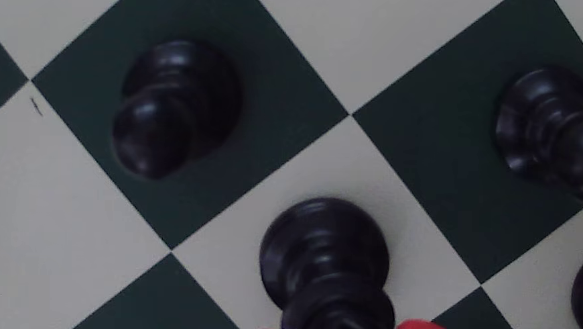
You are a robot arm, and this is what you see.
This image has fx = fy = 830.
distance from camera to the surface at (358, 200) (cm):
13.1
the surface at (535, 154) ↔ the surface at (15, 303) distance (cm):
9.1
the surface at (15, 303) camera depth (cm):
13.7
the surface at (535, 154) range from camera (cm):
11.9
